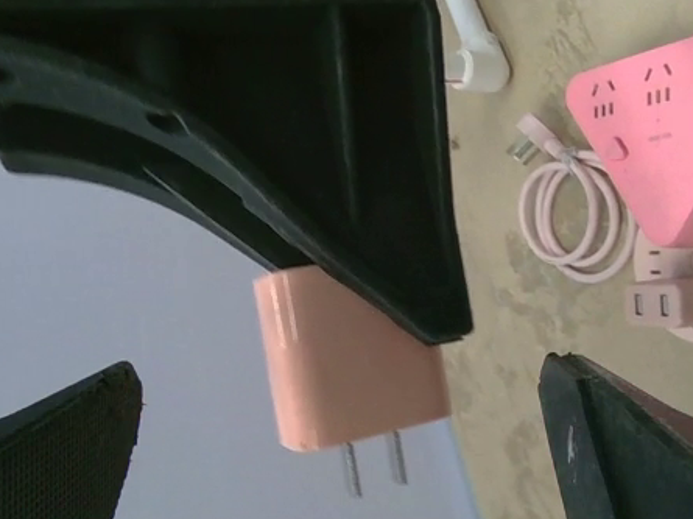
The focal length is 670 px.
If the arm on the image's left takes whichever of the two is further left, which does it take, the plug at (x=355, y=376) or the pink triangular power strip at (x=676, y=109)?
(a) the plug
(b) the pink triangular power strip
a
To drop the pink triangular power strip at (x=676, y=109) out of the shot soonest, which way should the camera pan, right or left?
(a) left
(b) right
a
